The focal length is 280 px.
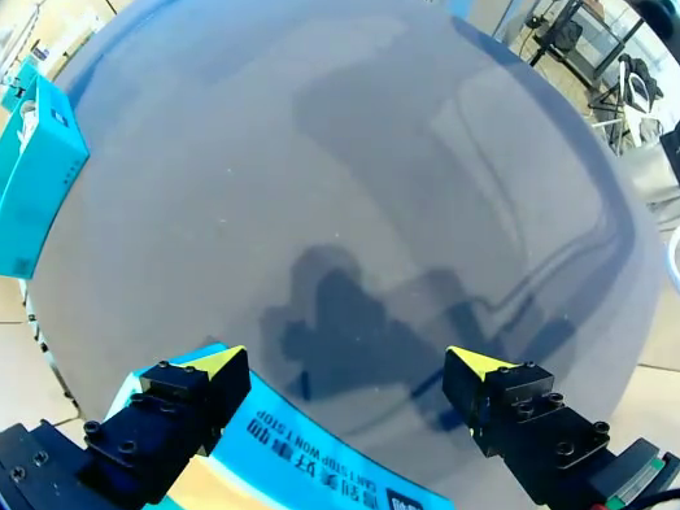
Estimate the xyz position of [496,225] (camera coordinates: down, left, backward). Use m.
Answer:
(-0.034, -0.181, -0.280)

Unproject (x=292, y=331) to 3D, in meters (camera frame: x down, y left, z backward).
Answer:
(0.078, 0.048, -0.268)

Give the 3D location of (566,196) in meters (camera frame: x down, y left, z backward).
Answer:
(-0.081, -0.320, -0.284)

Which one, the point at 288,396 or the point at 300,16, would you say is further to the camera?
the point at 300,16

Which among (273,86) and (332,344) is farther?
(273,86)

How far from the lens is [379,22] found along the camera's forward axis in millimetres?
326

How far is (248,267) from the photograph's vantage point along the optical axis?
27.7 centimetres

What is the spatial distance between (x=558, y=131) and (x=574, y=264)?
0.694ft

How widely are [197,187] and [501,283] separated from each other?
0.37m

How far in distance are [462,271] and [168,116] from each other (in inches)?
17.54

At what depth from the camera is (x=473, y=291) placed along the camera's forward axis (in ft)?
0.89

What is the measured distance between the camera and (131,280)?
277 millimetres

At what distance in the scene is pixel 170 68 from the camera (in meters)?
0.32

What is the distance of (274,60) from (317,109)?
124 mm

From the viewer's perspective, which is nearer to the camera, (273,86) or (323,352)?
(323,352)

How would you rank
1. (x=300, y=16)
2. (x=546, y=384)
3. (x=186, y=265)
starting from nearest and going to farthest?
1. (x=546, y=384)
2. (x=186, y=265)
3. (x=300, y=16)

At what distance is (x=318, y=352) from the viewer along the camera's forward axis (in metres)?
0.27

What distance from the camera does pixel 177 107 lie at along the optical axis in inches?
12.17

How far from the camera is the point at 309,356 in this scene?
0.27 m

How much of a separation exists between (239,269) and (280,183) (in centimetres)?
10.3

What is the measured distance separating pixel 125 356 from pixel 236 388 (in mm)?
306

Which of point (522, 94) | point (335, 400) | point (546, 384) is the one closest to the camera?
point (546, 384)

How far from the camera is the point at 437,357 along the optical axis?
263 mm
